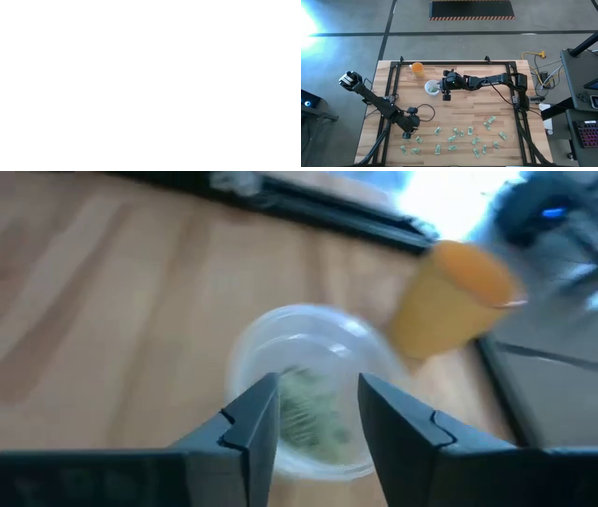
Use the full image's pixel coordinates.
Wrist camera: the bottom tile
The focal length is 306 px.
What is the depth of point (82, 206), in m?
0.307
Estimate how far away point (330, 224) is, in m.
0.410
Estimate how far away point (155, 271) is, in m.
0.287
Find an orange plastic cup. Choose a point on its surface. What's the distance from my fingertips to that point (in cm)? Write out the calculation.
Where the fingertips would meet: pixel (326, 388), depth ≈ 10.9 cm
Orange plastic cup: pixel (453, 299), depth ≈ 24.7 cm
Forward = object depth − fingertip depth = 24.7 − 10.9 = 13.8 cm
Right of the fingertips ≈ 11.7 cm
Down from the fingertips ≈ -4.9 cm
Total distance = √(forward² + right² + down²) = √(13.8² + 11.7² + (-4.9)²) = 18.7 cm
